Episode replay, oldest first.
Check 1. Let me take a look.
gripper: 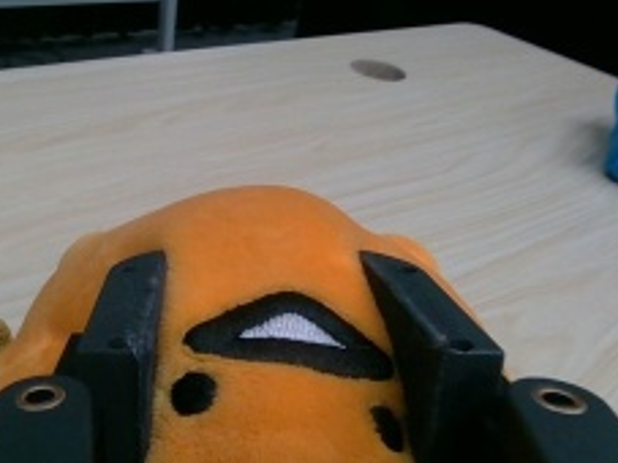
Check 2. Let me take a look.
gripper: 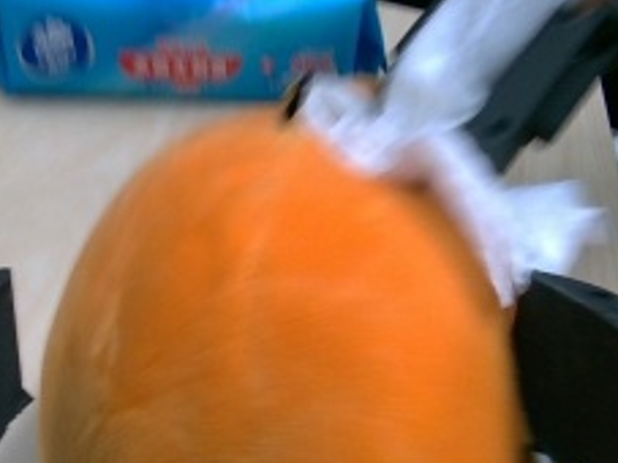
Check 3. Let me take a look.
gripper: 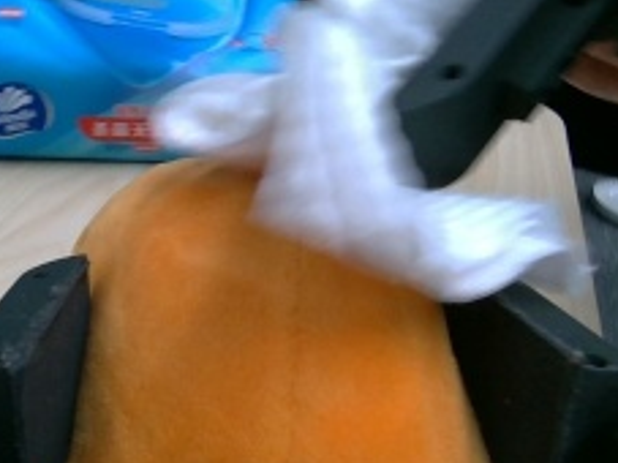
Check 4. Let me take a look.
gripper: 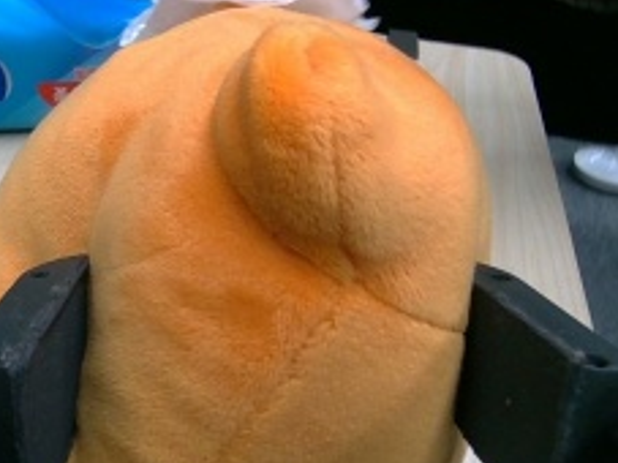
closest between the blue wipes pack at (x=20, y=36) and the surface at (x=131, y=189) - the surface at (x=131, y=189)
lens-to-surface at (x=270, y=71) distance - 7.6cm
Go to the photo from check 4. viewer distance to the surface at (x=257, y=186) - 7.7cm
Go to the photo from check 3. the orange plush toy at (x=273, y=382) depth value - 7.8cm
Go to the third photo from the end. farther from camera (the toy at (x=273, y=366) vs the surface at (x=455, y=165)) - the surface at (x=455, y=165)
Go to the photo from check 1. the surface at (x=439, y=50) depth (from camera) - 62.4cm
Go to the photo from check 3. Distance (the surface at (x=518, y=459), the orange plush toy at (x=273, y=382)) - 3.3cm
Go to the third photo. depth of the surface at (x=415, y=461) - 7.6cm
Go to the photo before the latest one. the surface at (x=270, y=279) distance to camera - 8.5cm
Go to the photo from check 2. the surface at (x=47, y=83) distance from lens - 28.4cm
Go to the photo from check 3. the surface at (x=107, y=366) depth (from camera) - 8.1cm
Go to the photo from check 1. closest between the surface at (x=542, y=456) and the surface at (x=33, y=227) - the surface at (x=542, y=456)
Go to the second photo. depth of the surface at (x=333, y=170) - 11.1cm
